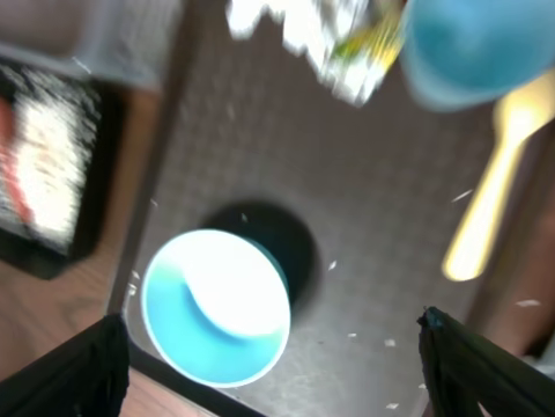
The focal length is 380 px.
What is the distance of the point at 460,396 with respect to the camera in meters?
0.07

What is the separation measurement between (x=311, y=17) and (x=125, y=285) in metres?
0.28

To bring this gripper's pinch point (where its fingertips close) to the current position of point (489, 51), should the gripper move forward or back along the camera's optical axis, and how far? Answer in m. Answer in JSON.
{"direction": "forward", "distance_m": 0.100}

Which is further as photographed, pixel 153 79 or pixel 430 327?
pixel 153 79

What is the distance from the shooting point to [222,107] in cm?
31.3

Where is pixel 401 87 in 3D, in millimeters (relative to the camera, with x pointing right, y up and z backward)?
(91, 89, -277)

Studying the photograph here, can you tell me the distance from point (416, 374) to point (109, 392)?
26.5 centimetres

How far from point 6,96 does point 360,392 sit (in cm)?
43.6

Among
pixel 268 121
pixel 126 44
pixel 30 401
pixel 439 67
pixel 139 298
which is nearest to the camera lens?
pixel 30 401

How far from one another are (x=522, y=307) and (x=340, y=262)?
13.0cm

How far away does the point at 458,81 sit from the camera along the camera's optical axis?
0.641 ft

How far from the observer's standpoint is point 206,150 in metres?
0.32

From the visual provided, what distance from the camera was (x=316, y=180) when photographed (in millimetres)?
299

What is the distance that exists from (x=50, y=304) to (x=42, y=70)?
23.6 centimetres

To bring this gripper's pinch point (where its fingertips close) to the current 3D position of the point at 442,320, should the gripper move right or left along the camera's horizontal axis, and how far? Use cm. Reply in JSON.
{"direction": "right", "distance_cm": 4.0}

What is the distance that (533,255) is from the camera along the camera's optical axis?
26.4cm

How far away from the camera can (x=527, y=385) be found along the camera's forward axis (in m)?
0.06

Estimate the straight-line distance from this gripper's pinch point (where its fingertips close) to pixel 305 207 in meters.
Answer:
0.21

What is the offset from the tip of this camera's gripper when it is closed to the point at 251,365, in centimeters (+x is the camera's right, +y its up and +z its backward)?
(-1.8, -9.0, -20.4)

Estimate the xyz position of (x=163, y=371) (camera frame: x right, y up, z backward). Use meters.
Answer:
(-0.108, -0.153, -0.350)

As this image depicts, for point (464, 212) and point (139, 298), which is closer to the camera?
point (464, 212)

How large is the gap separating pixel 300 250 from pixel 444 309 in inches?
4.59

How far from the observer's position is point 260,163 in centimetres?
30.9

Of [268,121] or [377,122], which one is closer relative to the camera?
[377,122]

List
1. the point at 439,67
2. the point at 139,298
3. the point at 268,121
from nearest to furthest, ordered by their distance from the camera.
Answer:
the point at 439,67 < the point at 268,121 < the point at 139,298

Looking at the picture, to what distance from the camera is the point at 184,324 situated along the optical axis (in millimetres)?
319

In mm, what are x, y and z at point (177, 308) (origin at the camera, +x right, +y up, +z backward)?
(-86, -86, -321)
